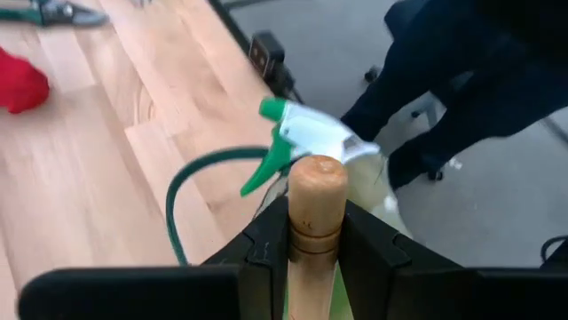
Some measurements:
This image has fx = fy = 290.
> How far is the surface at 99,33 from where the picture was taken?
The estimated depth of the surface at 99,33 from the camera is 406 mm.
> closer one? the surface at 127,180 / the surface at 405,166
When the surface at 127,180 and the surface at 405,166 are compared by distance to the camera, the closer is the surface at 127,180.
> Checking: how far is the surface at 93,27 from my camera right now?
The surface at 93,27 has a depth from the camera of 409 mm.
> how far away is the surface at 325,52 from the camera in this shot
The distance between the lens and the surface at 325,52 is 1671 mm.
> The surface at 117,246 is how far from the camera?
Measured from the camera, the surface at 117,246 is 296 mm away.
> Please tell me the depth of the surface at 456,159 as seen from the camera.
The depth of the surface at 456,159 is 1459 mm.
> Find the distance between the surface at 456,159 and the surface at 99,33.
Measured in 3D, the distance from the surface at 456,159 to the surface at 99,33 is 1559 mm.
